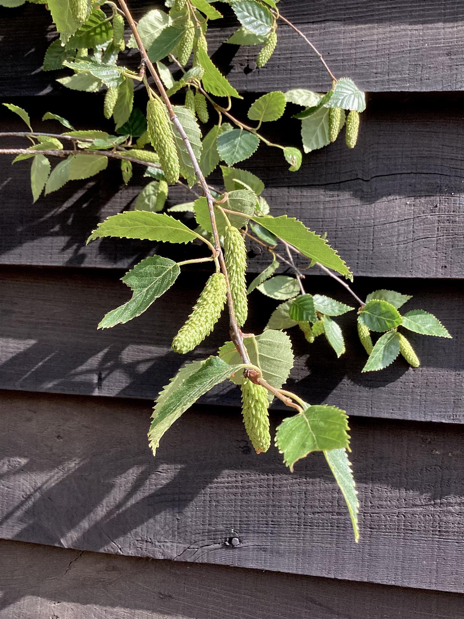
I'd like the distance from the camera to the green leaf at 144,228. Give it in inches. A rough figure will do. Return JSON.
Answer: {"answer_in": 9}
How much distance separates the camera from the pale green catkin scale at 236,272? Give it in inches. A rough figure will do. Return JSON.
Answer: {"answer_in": 9}
